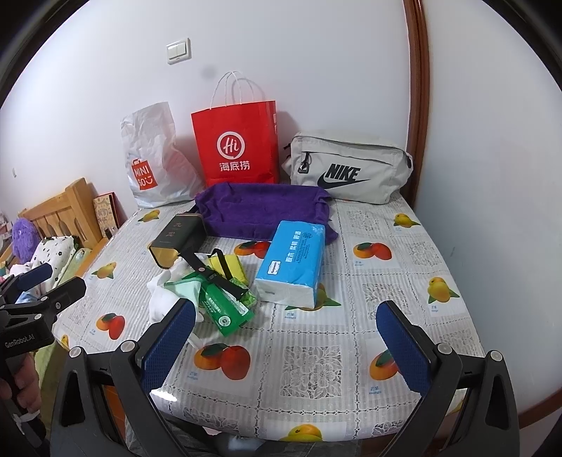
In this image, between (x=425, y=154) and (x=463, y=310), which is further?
(x=425, y=154)

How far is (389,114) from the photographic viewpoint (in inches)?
23.46

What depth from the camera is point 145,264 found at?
1.392 feet

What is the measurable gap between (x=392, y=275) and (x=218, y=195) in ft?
1.677

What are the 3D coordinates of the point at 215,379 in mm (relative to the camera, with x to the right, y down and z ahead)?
(-94, 189, 238)

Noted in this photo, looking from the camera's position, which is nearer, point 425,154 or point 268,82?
point 268,82

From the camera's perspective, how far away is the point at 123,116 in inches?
22.75

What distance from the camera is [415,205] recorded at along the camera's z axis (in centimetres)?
72.1

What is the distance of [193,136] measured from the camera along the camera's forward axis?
2.156ft

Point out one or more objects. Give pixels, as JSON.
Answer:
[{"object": "headboard", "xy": [59, 207]}, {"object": "purple plush toy", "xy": [25, 235]}]

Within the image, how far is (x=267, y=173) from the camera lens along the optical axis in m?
0.615

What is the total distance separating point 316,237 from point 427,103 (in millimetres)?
631

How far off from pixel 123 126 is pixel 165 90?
23.4 centimetres

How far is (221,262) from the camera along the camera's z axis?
368mm

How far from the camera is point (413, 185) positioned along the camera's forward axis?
69.3 cm

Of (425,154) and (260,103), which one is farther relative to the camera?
(425,154)

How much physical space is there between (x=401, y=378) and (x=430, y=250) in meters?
0.308

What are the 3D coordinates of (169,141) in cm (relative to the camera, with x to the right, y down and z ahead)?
(-33.9, -28.7, 51.9)
